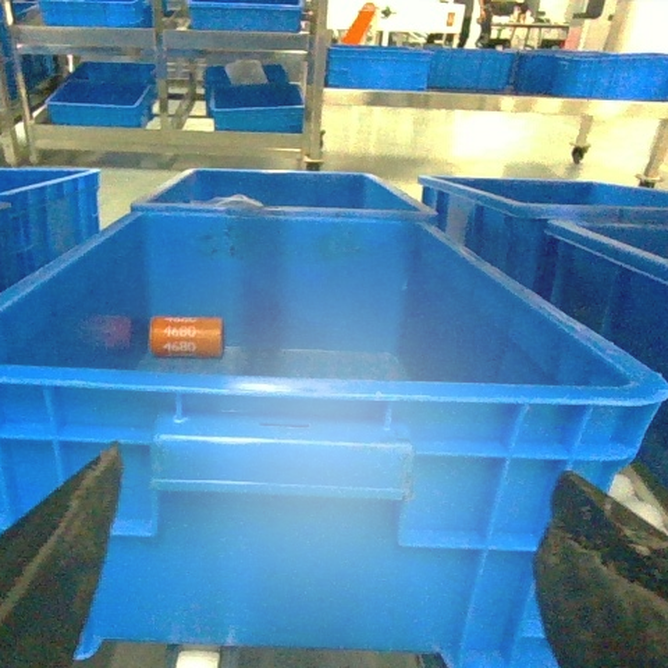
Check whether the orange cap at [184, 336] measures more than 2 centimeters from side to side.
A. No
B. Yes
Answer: B.
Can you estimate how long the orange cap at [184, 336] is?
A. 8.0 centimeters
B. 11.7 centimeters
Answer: A.
